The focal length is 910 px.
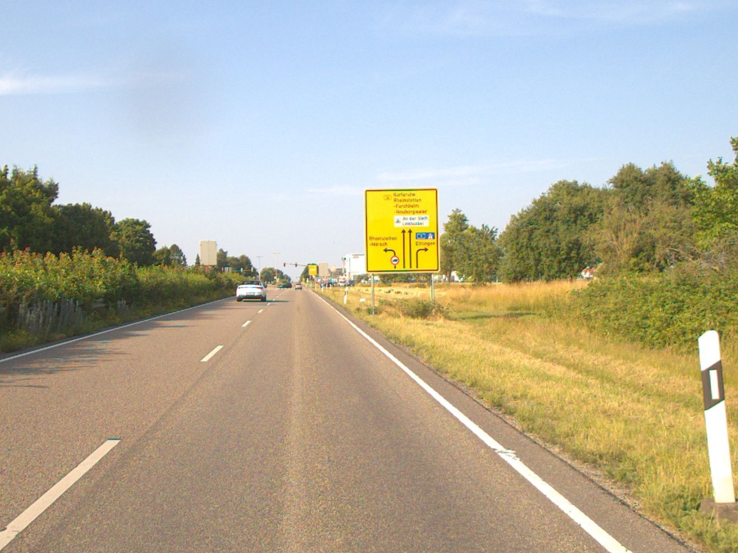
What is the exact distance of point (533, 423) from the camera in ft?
32.7

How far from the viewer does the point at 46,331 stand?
20448mm

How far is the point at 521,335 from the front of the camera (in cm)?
2578

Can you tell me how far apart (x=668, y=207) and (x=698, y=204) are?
1709 inches

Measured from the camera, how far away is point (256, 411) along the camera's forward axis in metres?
10.4

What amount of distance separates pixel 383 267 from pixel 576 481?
2964 cm

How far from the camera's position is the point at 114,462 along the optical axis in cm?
735

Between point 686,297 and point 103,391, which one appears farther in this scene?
point 686,297

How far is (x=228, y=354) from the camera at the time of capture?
17773 mm

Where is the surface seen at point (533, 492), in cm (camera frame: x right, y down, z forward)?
(119, 149, 667)

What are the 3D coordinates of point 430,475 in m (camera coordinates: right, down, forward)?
(0.48, 1.50, 7.20)

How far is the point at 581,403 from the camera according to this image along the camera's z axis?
11740 mm

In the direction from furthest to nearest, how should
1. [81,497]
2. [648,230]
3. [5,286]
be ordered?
[648,230]
[5,286]
[81,497]

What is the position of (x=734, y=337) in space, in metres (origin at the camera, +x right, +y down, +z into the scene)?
(6.92, 1.11, 17.63)

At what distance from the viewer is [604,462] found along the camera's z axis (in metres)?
8.07

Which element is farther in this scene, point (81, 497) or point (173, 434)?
point (173, 434)

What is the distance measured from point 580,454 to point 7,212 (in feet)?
243

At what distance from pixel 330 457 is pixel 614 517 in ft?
8.52

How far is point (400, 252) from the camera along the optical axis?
120ft

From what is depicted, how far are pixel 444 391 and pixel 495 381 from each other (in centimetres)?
142

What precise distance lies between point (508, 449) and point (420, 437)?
0.93 meters

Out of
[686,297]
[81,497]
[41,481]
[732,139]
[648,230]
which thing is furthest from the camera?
[648,230]

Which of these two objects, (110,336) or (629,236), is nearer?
(110,336)
